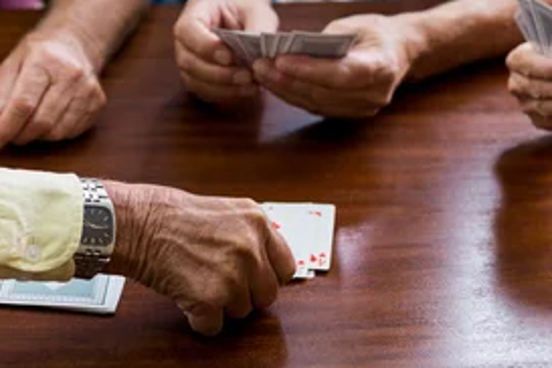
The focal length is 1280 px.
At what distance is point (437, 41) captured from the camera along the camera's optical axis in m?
1.86

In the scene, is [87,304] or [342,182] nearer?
[87,304]

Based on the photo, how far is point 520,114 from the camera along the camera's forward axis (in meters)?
1.78

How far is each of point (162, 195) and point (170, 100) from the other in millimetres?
463

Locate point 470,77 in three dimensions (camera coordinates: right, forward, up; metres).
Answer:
(0.28, 1.89, 0.16)

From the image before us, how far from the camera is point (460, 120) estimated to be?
5.81ft

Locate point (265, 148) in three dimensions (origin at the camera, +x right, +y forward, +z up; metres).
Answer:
(-0.01, 1.68, 0.05)

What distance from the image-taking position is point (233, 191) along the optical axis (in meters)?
1.57

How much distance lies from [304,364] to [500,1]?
87cm

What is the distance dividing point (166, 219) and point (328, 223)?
24cm

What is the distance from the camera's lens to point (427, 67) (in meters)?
1.85

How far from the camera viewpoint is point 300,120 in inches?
69.1

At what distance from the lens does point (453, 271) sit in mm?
1431

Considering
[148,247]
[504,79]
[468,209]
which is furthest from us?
[504,79]

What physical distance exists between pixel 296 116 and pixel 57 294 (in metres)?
0.53

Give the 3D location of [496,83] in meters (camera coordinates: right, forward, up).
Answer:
(0.32, 1.88, 0.15)

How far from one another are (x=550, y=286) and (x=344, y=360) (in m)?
0.27

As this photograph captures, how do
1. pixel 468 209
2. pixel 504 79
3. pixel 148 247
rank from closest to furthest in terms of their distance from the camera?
pixel 148 247, pixel 468 209, pixel 504 79

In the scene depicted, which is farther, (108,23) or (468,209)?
(108,23)

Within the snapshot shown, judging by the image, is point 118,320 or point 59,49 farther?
point 59,49

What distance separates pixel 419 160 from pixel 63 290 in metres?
0.53

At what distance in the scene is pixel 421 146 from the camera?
170 cm

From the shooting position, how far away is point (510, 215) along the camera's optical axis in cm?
155
